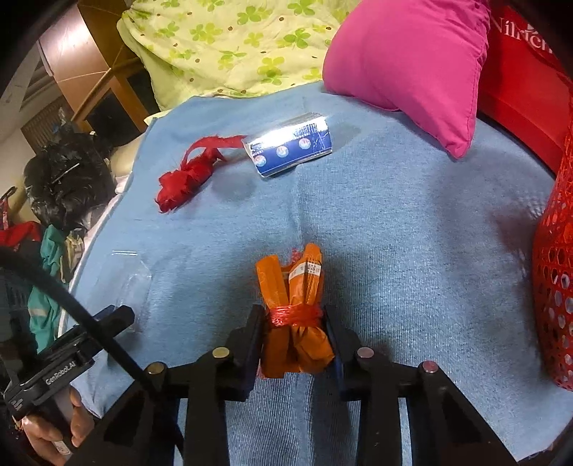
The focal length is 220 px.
Under 310 millimeters from the camera, pixel (x=188, y=356)? (Y/N) -> Y
distance camera pixel (x=273, y=360) -> ~94 millimeters
Need to know the nearer one: pixel (x=410, y=280) or pixel (x=224, y=349). -> pixel (x=224, y=349)
How much distance lies between pixel (x=273, y=174) and pixel (x=410, y=280), point to point? -> ~163 millimeters
Depth reading at pixel (x=375, y=171)? -> ~187 millimeters
Depth of pixel (x=273, y=174) from the viewer? -> ~215 millimeters
Tell me the distance from the viewpoint to pixel (x=460, y=285). -> ~111 millimeters
